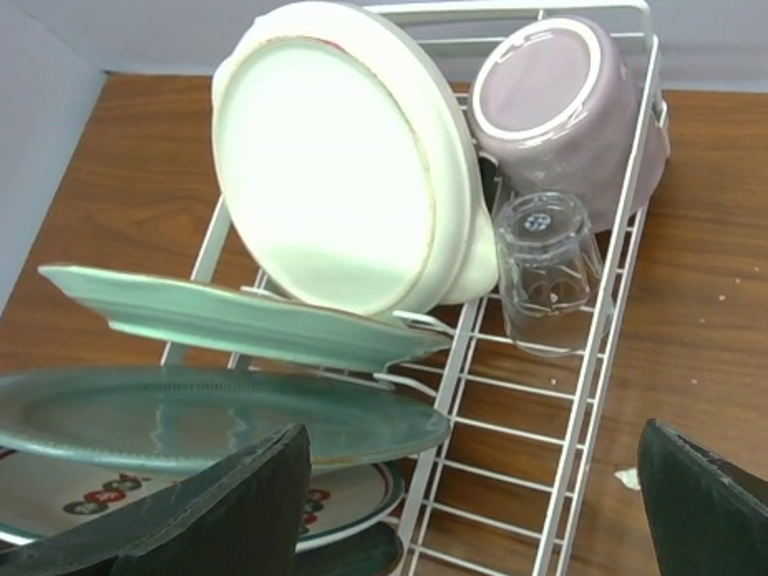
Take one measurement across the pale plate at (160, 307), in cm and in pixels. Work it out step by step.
Actual size ~ 15.9 cm
Edge pixels: (60, 289), (426, 356)
Size in pixels = sqrt((426 - 60)**2 + (356 - 289)**2) = 372 px
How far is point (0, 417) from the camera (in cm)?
25.4
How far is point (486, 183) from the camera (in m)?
0.344
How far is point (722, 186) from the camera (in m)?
0.416
